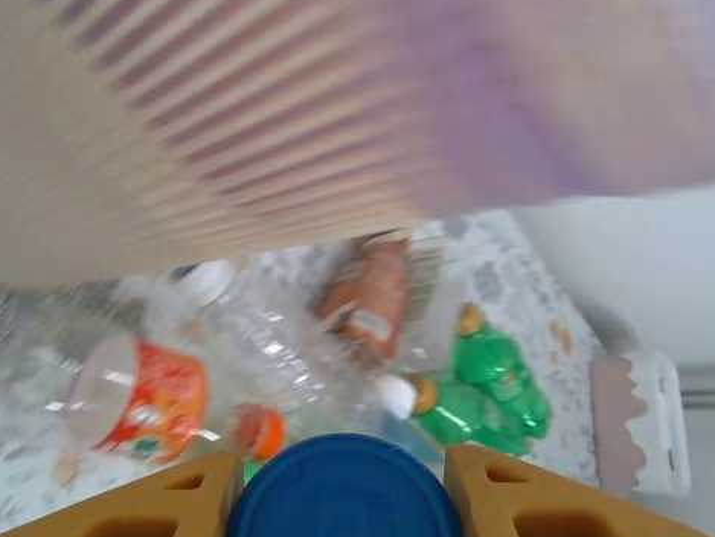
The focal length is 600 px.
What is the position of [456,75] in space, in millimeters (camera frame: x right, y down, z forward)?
(15, -30, 93)

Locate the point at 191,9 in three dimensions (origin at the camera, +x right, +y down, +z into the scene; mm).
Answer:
(-29, -45, 103)

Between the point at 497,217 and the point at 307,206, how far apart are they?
24.57 inches

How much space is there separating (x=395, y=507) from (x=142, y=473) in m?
0.289

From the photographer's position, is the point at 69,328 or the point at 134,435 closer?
the point at 134,435

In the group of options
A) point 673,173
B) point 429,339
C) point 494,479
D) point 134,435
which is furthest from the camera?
point 429,339

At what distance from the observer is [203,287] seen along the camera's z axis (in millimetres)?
332

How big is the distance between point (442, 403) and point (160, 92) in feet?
1.360

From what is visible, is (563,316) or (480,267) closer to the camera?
(480,267)

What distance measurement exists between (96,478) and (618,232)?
0.725 meters

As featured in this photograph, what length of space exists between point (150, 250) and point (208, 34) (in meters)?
0.097

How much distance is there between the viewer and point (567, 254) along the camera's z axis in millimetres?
881

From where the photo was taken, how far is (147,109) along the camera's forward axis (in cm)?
12.7

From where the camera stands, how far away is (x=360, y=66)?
0.098 meters

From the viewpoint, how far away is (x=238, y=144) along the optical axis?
0.126 m

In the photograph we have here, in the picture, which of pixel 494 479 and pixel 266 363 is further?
pixel 266 363

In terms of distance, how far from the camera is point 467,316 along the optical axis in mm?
556

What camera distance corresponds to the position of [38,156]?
0.159 m

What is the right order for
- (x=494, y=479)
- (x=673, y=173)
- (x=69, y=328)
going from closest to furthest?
1. (x=494, y=479)
2. (x=673, y=173)
3. (x=69, y=328)

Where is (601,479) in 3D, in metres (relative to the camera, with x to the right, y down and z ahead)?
(0.331, 0.287, 0.830)

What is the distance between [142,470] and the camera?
32.7 centimetres

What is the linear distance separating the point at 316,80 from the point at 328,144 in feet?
0.053

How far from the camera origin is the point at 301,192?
13.6cm
